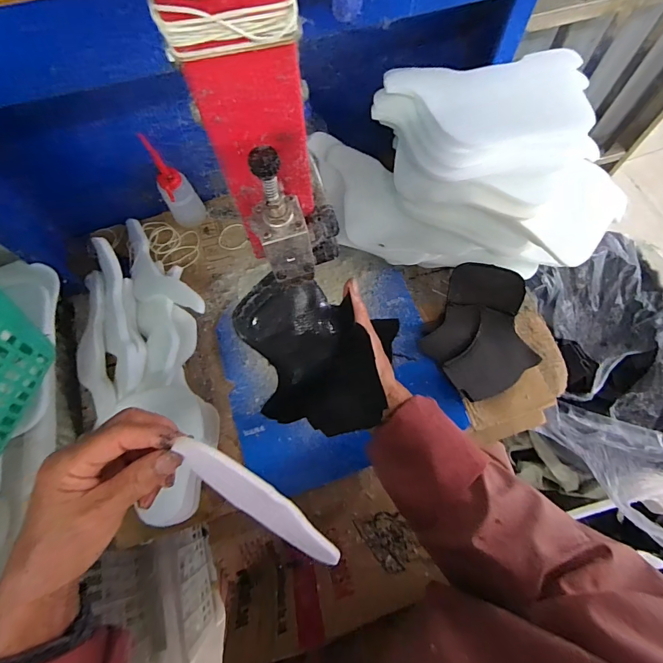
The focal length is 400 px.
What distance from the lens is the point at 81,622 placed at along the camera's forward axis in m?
0.292

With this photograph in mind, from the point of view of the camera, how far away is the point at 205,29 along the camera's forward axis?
17.3 cm

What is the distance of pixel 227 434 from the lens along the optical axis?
54.5cm

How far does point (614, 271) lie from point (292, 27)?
0.922 meters

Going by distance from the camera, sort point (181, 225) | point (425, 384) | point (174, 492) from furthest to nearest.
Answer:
point (181, 225) > point (425, 384) > point (174, 492)

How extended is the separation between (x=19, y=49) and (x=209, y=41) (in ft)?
0.900

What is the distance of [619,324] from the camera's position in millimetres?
868

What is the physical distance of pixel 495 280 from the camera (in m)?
0.558

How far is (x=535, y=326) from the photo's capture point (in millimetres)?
596

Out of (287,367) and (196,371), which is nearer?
(287,367)

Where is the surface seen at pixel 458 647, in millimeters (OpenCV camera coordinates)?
(94, 232, 301)

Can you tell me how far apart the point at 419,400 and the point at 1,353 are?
394 millimetres

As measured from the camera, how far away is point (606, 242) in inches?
34.02

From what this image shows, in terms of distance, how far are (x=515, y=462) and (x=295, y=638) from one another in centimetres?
70.7

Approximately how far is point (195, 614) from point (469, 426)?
773 mm

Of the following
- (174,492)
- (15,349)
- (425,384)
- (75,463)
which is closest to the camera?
(75,463)

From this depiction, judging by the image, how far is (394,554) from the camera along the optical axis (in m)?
0.514

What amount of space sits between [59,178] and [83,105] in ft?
0.374

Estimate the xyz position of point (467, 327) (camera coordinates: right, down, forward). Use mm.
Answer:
(198, -7, 577)

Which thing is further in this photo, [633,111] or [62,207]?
[633,111]

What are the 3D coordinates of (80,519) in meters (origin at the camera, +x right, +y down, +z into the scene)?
(-0.162, 0.120, 0.259)

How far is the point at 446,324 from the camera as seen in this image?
0.582 m

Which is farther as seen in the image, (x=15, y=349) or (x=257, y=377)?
(x=257, y=377)
